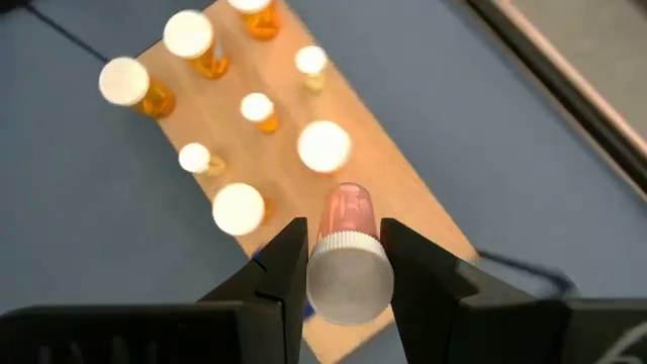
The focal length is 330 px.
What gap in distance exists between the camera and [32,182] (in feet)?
1.370

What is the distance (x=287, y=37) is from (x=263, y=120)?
0.128 metres

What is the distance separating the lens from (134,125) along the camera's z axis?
0.419 meters

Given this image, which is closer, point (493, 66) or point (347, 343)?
point (347, 343)

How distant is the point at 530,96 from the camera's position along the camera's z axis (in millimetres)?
392

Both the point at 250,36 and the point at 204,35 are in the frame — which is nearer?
the point at 204,35

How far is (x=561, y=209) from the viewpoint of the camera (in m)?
0.379

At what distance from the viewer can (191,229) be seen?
1.320 ft

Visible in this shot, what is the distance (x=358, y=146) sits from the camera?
355mm

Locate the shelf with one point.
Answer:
(405, 218)

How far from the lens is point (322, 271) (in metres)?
0.089

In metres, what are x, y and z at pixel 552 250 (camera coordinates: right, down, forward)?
(0.264, 0.079, 0.376)

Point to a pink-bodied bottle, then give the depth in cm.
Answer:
(347,210), 10.9 cm

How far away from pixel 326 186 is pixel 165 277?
228mm

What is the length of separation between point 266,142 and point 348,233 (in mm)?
288

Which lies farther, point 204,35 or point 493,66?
point 493,66

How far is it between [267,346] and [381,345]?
37.2 cm

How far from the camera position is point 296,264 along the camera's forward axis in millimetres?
74

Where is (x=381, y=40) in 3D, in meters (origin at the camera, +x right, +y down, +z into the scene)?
(0.073, -0.175, 0.410)
